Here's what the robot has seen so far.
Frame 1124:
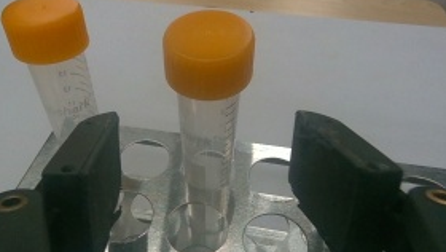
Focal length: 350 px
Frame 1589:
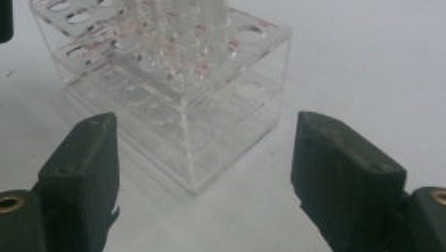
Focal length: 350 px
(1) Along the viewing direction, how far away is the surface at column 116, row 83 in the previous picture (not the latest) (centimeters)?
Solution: 26.7 cm.
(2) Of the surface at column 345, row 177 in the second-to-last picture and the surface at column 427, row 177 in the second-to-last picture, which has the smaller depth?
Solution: The surface at column 345, row 177 in the second-to-last picture.
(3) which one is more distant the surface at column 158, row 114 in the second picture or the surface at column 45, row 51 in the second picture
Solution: The surface at column 45, row 51 in the second picture.
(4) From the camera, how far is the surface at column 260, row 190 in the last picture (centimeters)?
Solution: 20.6 cm.
